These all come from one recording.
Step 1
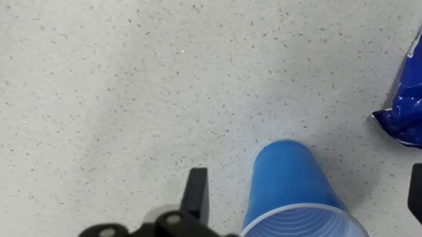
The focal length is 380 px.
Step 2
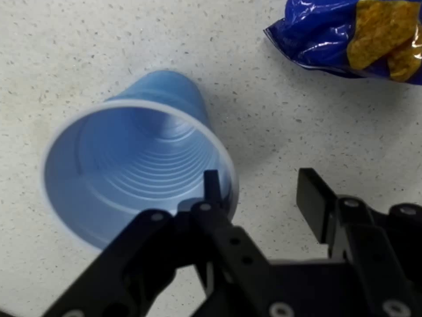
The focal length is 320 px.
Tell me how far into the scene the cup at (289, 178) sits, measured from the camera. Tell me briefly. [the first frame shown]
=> Approximately 26.7 cm.
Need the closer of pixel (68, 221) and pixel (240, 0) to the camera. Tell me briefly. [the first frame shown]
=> Pixel (240, 0), it seems.
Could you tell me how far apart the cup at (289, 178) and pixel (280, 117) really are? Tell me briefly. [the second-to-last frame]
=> roughly 7.7 cm
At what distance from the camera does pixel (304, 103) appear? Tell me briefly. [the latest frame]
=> About 25.1 cm.
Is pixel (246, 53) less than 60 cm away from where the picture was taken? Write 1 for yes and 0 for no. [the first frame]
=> 1
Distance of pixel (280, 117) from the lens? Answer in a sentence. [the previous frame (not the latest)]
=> The camera is 33.0 cm from pixel (280, 117).
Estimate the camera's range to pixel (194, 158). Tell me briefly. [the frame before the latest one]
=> 35.1 cm from the camera.
